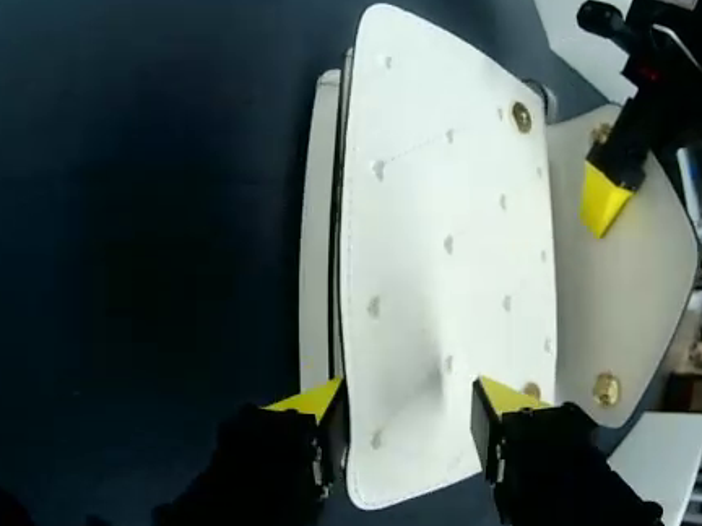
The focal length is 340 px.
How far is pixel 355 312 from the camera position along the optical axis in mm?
109

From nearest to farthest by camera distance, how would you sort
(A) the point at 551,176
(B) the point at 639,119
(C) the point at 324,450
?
(C) the point at 324,450 < (B) the point at 639,119 < (A) the point at 551,176

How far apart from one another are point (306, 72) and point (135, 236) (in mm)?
123

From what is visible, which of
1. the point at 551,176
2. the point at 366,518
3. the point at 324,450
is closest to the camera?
the point at 324,450

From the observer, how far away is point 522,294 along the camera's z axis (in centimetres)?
14.7

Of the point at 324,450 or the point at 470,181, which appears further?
the point at 470,181

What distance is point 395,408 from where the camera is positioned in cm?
11.2

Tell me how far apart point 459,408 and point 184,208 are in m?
0.143

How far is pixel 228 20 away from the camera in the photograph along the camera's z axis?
0.148 meters

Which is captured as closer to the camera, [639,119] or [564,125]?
[639,119]

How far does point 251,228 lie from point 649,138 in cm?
20.0

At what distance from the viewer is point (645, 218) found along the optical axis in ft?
0.417

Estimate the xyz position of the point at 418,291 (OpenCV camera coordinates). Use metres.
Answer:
(0.024, 0.010, 0.119)

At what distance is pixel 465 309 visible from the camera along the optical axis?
130mm

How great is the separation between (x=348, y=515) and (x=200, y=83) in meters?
0.245

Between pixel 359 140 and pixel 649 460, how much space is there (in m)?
0.539

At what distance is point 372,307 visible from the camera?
4.36 inches

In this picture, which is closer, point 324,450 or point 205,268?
point 324,450

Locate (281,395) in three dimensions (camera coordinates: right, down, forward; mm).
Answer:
(-35, 63, 155)

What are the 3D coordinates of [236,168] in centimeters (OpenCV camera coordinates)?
(-5.5, -4.4, 15.2)

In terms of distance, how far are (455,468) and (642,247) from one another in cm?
14.3

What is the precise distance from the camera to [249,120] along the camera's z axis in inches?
6.11

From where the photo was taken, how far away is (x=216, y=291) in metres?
0.146
